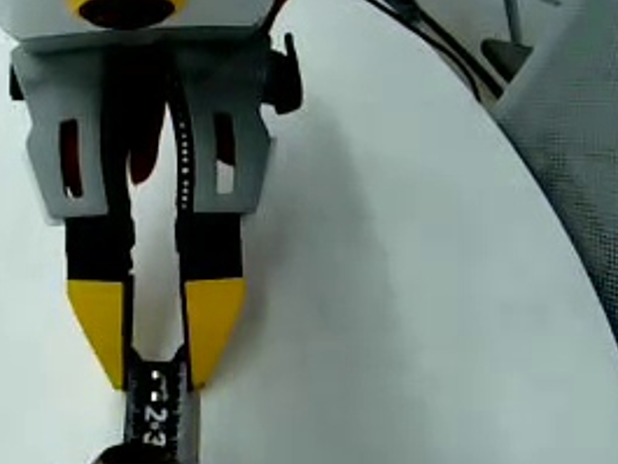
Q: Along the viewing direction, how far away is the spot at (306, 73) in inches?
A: 14.7 inches
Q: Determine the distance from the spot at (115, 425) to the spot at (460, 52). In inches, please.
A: 111.6 inches
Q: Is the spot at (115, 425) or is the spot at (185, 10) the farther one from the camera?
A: the spot at (115, 425)
